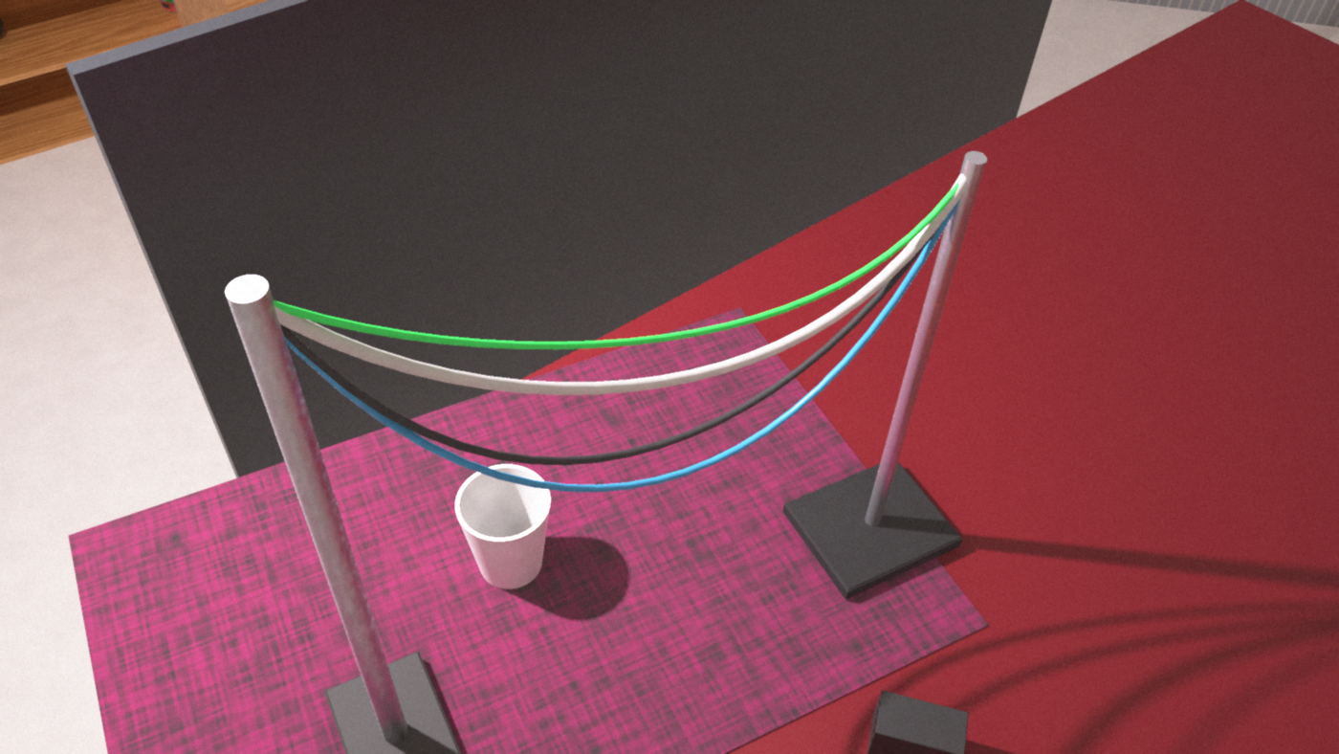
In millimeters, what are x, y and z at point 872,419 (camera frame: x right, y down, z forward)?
(191, 40, 1052)

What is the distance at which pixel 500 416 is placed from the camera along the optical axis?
1038 millimetres

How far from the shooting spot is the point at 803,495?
0.988 m

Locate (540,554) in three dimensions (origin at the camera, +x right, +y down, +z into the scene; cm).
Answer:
(-10.4, 14.3, 90.3)

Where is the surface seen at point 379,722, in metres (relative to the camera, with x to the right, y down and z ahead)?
(-0.204, 0.243, 0.787)

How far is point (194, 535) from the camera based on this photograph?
36.97 inches

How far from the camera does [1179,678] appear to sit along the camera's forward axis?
0.880m

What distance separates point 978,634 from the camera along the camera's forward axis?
90.1 centimetres

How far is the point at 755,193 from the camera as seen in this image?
1671 millimetres

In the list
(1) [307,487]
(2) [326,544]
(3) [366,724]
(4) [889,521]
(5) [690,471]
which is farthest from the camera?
(4) [889,521]

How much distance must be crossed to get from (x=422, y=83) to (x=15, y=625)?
1.093 m

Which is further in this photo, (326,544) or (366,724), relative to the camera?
(366,724)

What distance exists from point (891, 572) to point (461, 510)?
35.4cm

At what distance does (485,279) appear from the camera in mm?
1409

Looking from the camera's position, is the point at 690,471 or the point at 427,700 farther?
the point at 427,700

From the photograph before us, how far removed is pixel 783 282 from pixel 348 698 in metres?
0.602

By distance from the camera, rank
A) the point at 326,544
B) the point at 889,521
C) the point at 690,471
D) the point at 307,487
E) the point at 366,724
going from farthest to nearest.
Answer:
the point at 889,521
the point at 366,724
the point at 690,471
the point at 326,544
the point at 307,487

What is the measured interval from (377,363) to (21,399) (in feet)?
5.610

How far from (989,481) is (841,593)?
0.626 ft

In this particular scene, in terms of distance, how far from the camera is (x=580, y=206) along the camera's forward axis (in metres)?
1.439

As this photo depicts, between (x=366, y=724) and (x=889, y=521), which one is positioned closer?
(x=366, y=724)

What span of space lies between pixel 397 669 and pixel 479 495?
146 mm

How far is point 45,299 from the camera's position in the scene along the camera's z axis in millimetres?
2117
